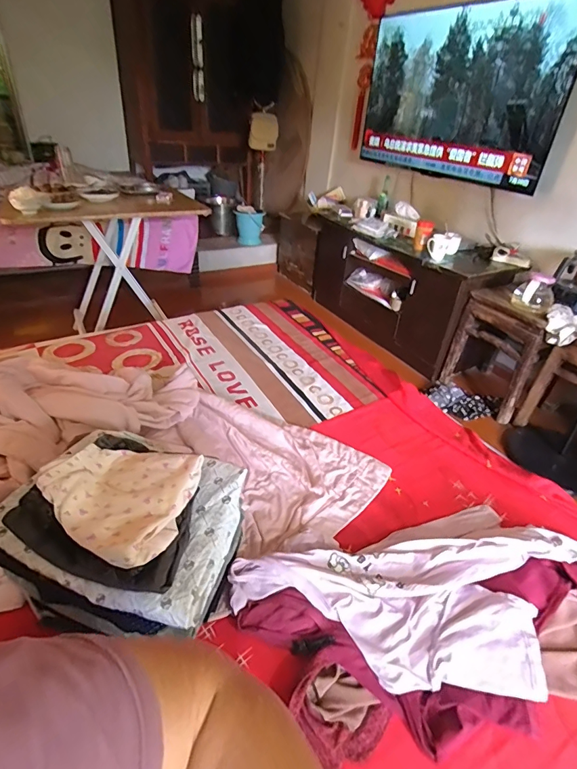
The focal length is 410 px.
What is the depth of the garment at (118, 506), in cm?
53.2
